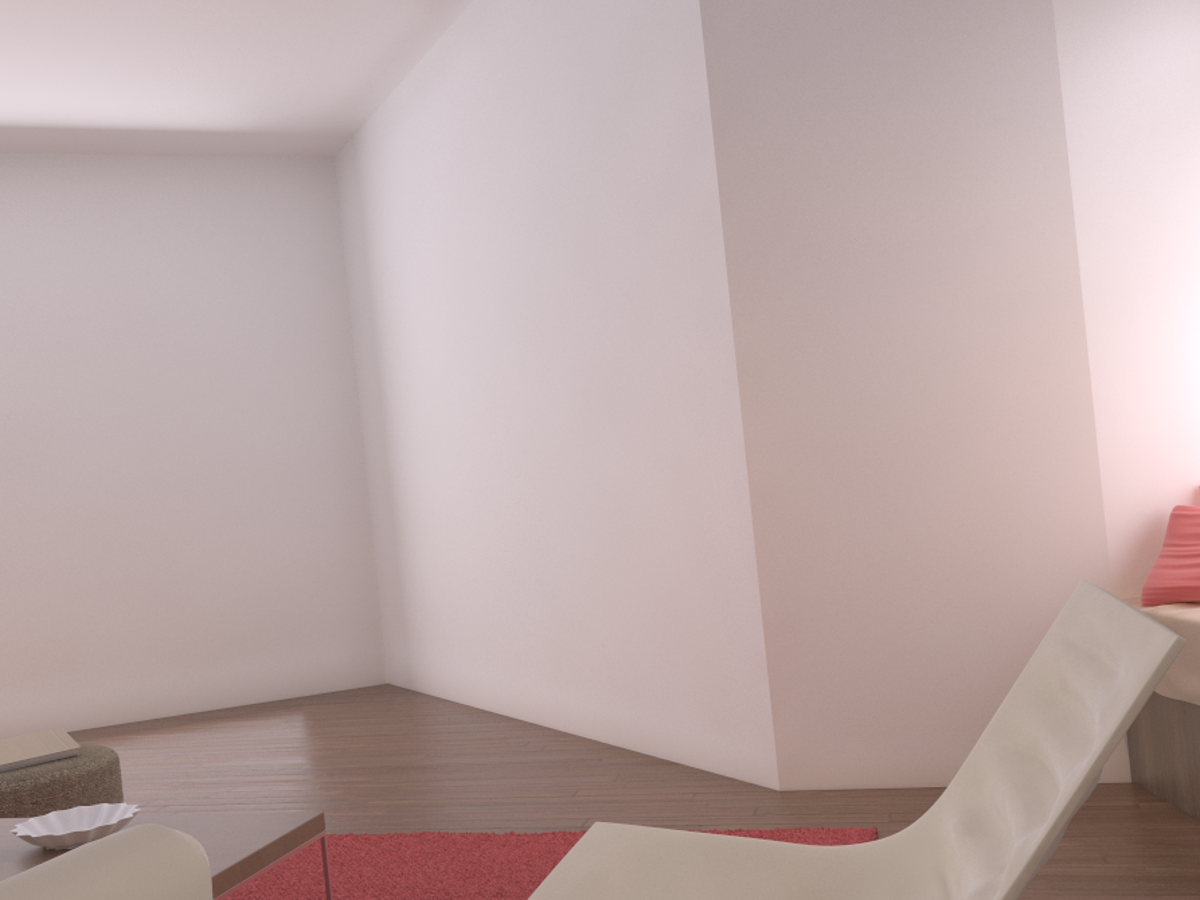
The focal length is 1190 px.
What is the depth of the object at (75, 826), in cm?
242.2
